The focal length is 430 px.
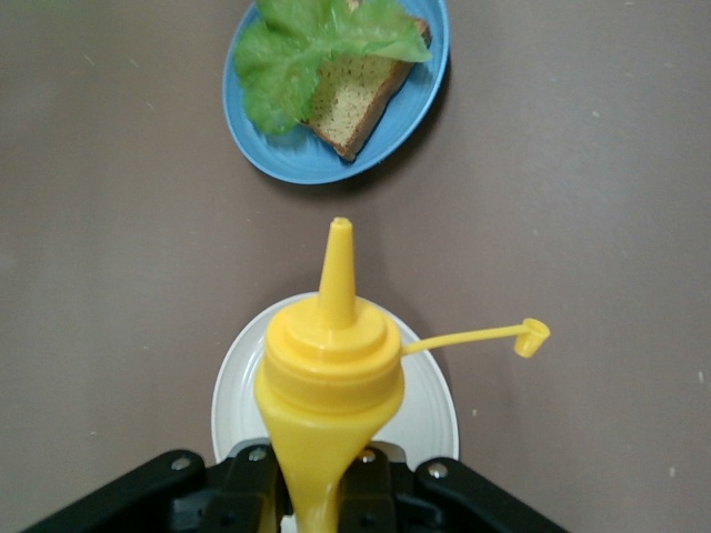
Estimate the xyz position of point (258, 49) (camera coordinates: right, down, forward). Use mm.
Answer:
(-89, -196, 382)

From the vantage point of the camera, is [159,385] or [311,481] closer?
[311,481]

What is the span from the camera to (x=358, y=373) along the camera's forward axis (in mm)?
110

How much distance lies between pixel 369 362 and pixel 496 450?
21.6cm

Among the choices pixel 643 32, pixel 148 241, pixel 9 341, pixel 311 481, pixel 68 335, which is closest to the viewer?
pixel 311 481

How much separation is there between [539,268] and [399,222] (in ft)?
0.355

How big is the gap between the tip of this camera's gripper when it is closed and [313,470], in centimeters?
5.2

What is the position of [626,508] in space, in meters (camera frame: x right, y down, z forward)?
(0.158, 0.142, 0.252)

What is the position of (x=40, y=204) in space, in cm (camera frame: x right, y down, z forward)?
(-40.0, -8.0, 53.6)

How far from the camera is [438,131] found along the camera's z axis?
1.104ft

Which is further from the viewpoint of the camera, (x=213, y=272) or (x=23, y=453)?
(x=23, y=453)

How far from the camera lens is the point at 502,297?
0.298 meters

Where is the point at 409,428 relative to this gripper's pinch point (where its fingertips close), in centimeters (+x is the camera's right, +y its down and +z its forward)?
(4.7, 5.3, 13.9)

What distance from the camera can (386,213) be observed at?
0.344 m

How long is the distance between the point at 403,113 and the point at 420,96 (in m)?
0.018

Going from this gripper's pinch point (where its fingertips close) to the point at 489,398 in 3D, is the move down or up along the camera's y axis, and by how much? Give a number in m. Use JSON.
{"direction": "down", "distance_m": 0.029}

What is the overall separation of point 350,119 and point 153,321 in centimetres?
27.5

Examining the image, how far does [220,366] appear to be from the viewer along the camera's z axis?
0.387 m

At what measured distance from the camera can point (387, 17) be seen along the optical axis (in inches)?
13.18

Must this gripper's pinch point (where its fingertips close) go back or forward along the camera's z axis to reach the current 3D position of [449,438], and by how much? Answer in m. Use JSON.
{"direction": "forward", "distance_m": 0.122}

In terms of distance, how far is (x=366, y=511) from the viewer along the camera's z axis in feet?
0.293

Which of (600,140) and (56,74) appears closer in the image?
(600,140)

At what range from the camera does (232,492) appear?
3.82 inches

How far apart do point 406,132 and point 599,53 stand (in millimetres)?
143

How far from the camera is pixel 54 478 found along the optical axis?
1.478 ft

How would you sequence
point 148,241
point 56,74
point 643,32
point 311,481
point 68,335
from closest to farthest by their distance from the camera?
point 311,481 < point 643,32 < point 148,241 < point 68,335 < point 56,74

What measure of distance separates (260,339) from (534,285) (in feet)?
0.710
